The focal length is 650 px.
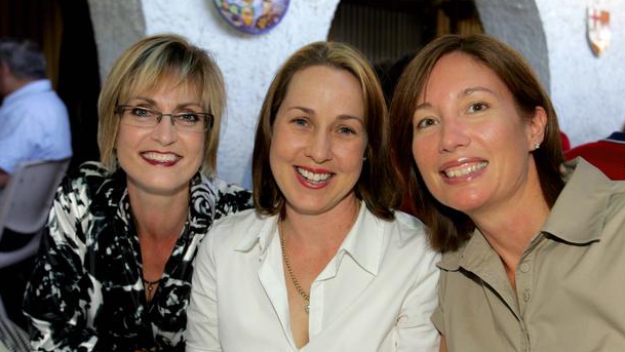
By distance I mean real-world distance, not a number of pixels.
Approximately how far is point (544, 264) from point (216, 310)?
0.91 m

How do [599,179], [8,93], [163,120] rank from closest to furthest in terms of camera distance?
[599,179]
[163,120]
[8,93]

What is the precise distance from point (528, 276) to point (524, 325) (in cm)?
11

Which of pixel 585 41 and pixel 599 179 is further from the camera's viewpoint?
pixel 585 41

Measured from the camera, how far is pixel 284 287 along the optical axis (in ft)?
5.72

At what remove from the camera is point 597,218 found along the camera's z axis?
4.60 feet

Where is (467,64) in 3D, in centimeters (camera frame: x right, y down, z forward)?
(37, -27, 155)

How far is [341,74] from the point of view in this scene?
1.76m

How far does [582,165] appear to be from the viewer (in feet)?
5.11

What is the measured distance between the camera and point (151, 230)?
7.12ft

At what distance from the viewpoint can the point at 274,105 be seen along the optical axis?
1878 millimetres

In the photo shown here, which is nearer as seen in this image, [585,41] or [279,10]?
[279,10]

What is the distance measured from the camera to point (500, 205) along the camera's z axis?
5.07 feet

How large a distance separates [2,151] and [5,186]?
31 cm

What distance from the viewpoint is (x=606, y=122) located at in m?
4.96

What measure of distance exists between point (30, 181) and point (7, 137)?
752 mm

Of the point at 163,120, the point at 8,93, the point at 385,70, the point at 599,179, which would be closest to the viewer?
the point at 599,179

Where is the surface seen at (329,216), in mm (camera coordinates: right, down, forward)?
(49, 113, 1833)

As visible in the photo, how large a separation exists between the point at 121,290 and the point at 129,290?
3cm

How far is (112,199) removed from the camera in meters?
2.11

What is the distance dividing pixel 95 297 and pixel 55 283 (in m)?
0.13

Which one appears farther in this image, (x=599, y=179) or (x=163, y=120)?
(x=163, y=120)

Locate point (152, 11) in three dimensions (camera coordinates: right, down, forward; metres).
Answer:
(-0.66, -0.68, 2.70)
